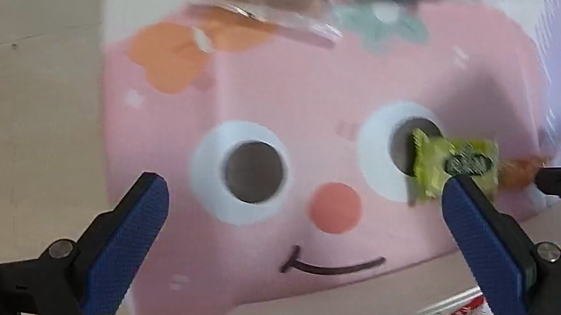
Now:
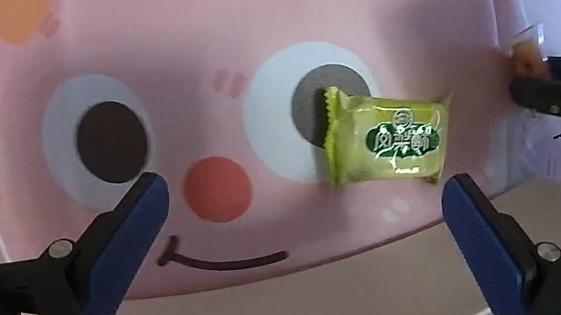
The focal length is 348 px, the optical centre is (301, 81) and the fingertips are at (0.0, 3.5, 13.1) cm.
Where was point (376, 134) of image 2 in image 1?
[450, 161]
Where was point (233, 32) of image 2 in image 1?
[348, 94]
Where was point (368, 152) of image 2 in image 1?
[445, 174]
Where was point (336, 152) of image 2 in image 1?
[423, 177]
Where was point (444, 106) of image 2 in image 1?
[494, 141]
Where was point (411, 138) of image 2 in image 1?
[473, 163]
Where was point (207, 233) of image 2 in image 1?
[324, 243]
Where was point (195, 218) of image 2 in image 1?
[316, 230]
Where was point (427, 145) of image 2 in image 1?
[485, 168]
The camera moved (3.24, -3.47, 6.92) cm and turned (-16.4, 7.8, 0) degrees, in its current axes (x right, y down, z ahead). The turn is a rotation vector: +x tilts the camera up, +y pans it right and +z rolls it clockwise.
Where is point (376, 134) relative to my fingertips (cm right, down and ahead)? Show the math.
Match in image 1: (450, 161)
Lens distortion: too large to triangulate
Estimated depth ≈ 15.3 cm
Right of the camera = (x − centre x) × depth ÷ focal length = (376 − 301) × 15.3 ÷ 348 = 3.3 cm
Down from the camera = (y − centre y) × depth ÷ focal length = (134 − 81) × 15.3 ÷ 348 = 2.3 cm
From the fingertips = (right, down, depth) − fingertips = (3.3, 2.3, 15.3) − (0.0, 3.5, 13.1) = (3.3, -1.2, 2.2) cm
Between the fingers? no
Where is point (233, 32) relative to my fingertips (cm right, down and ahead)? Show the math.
Match in image 1: (348, 94)
Lens distortion: small
With the camera's turn undone = (348, 94) rotated by (16.4, -7.8, 0) degrees = (301, -7)
Disparity in x = 301 − 233 = 68 px
Pixels from centre = 301 − 301 = 0 px
Depth = (focal length × move right − pixels from centre × move ahead) ÷ disparity = (348 × 3.24 − 0 × 6.92) ÷ 68 = (1127.52 − 0) ÷ 68 = 1127.52 ÷ 68 = 16.6 cm
Right of the camera = (x − centre x) × depth ÷ focal length = (233 − 301) × 16.6 ÷ 348 = -3.2 cm
Down from the camera = (y − centre y) × depth ÷ focal length = (32 − 81) × 16.6 ÷ 348 = -2.3 cm
From the fingertips = (right, down, depth) − fingertips = (-3.2, -2.3, 16.6) − (0.0, 3.5, 13.1) = (-3.2, -5.8, 3.5) cm
Between the fingers? no
